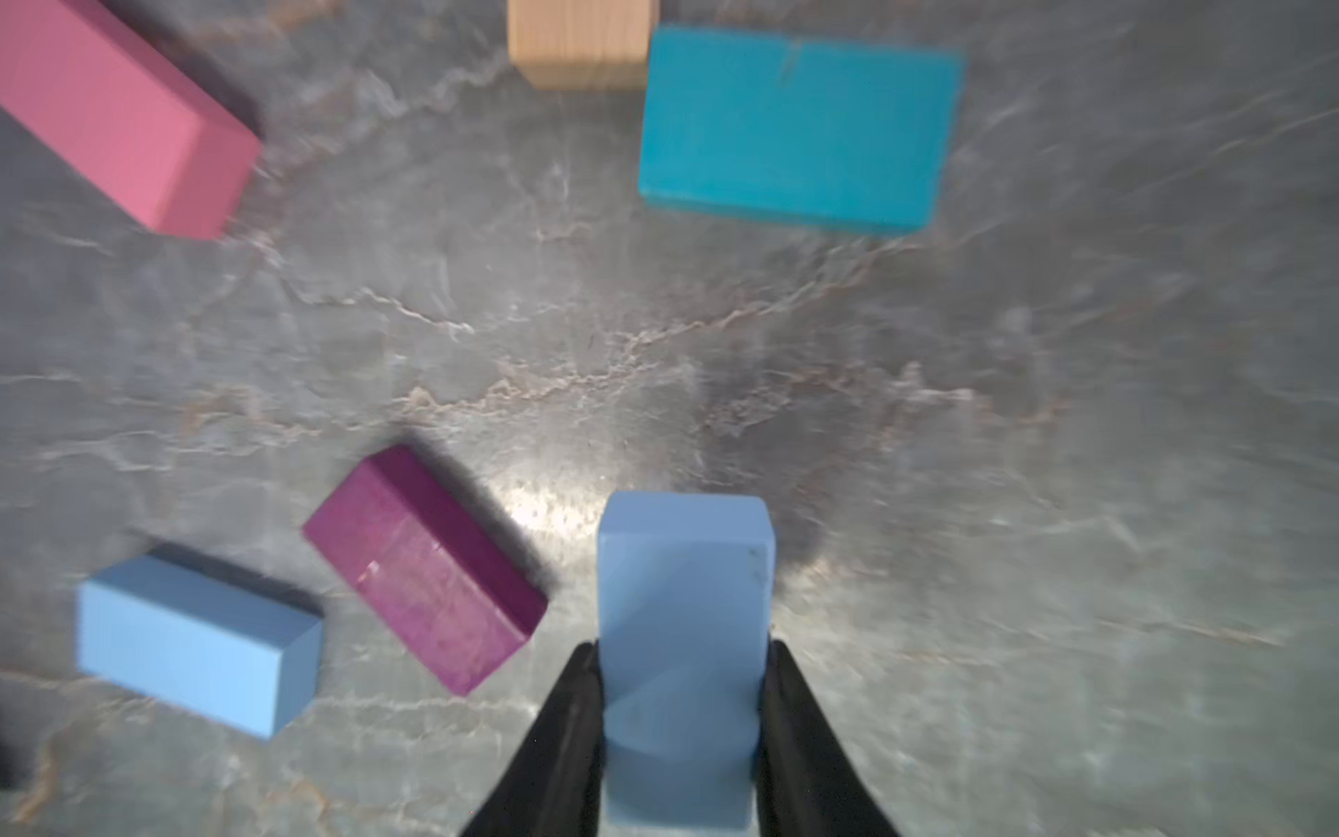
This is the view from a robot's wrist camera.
How far are the purple block at x=424, y=569 and the blue block at x=684, y=572 from each other in cm? 7.8 cm
How big is the purple block at x=424, y=569 along its longest side in cm? 5.8 cm
